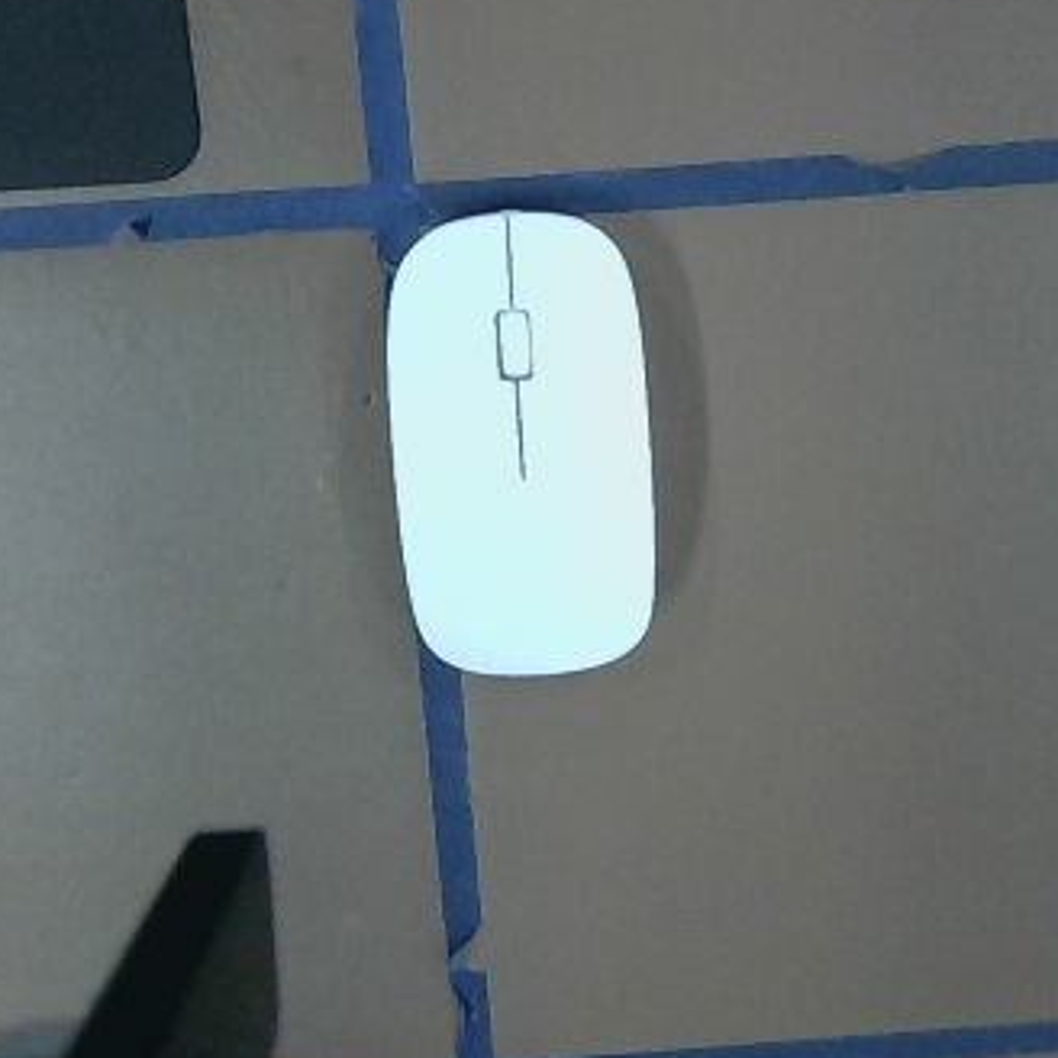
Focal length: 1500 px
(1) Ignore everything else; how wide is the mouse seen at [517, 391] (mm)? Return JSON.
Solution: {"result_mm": 59}
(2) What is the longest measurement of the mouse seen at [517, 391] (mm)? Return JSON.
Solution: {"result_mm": 115}
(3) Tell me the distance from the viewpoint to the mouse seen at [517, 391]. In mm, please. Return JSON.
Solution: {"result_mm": 345}
